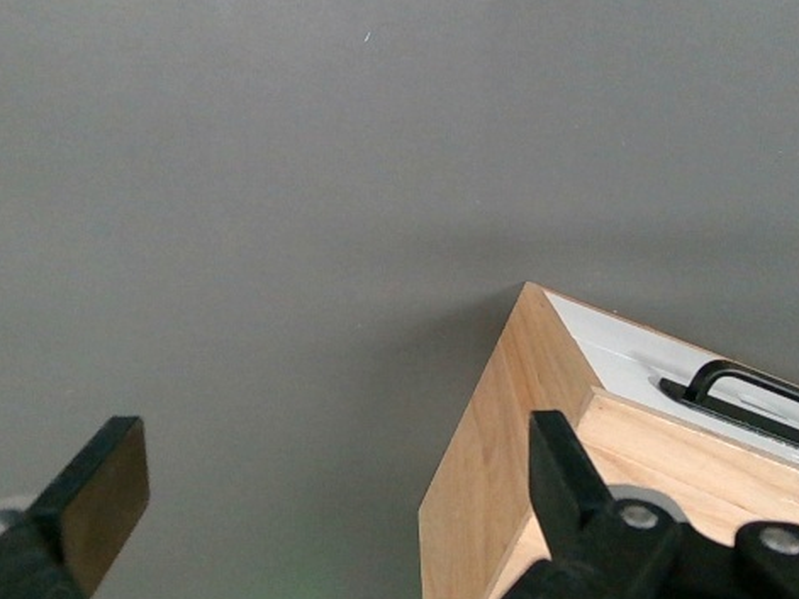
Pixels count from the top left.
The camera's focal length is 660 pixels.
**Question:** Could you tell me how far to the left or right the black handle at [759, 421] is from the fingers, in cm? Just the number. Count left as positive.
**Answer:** -26.4

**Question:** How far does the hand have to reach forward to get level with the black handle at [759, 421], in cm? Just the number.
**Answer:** 26.7

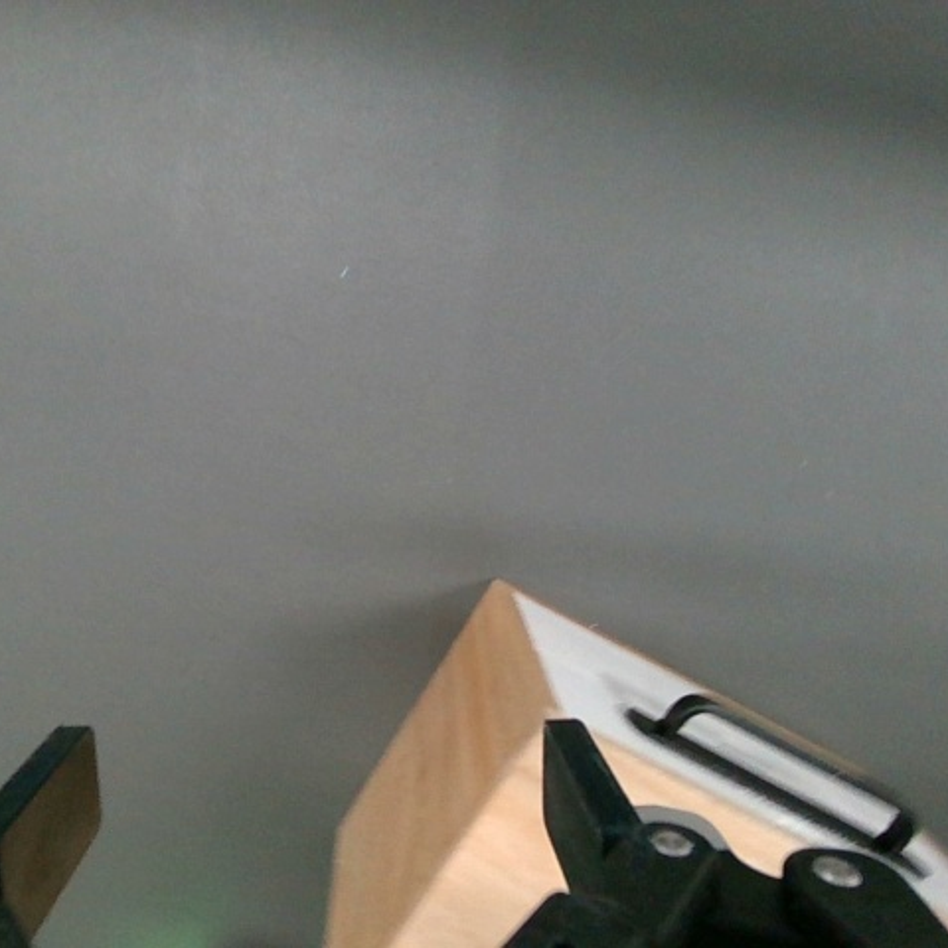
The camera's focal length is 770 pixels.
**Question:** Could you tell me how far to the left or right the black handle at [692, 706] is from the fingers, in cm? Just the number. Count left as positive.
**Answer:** -19.6

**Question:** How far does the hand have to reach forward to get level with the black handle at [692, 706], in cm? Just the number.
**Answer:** 27.2

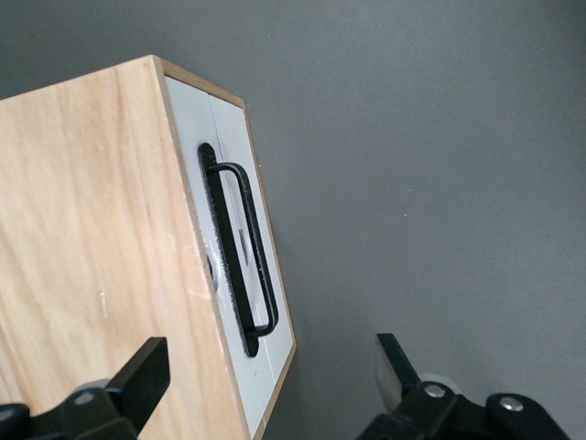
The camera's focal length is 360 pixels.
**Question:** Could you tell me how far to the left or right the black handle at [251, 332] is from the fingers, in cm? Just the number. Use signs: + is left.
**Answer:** 3.2

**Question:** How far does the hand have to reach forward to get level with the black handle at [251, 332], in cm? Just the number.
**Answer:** 16.5

